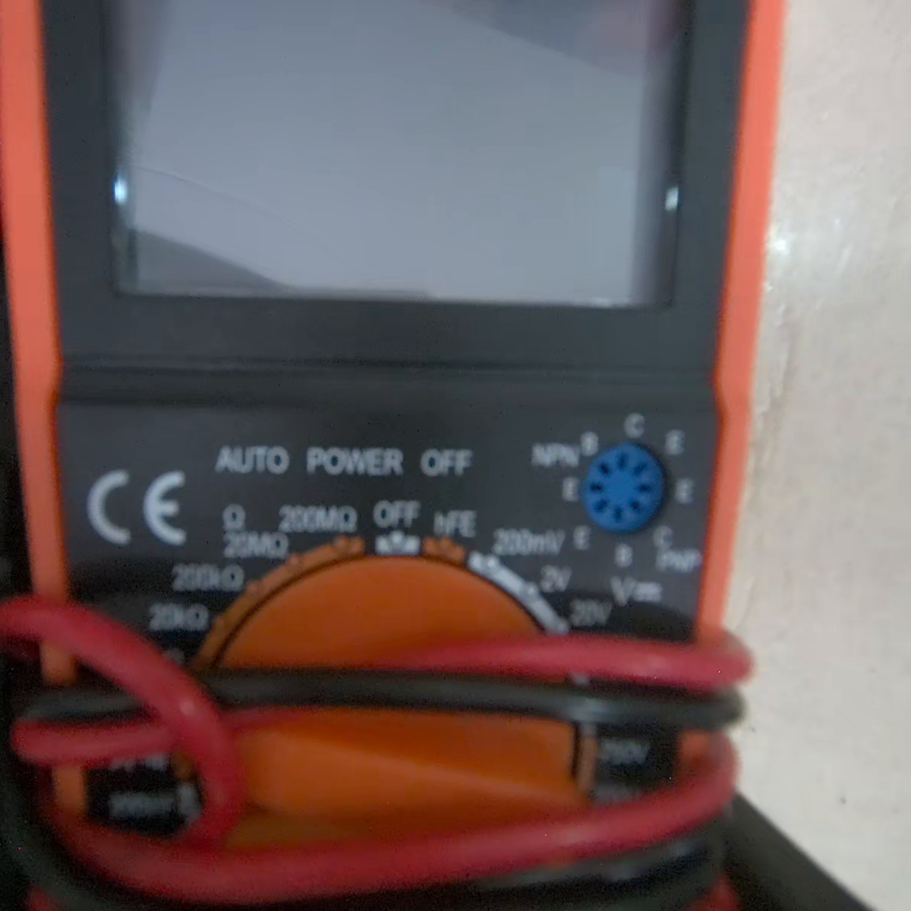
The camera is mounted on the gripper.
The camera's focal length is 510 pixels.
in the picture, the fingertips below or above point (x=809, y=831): above
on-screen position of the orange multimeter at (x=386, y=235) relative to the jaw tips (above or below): above
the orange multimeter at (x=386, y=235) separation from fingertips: 8.3 cm
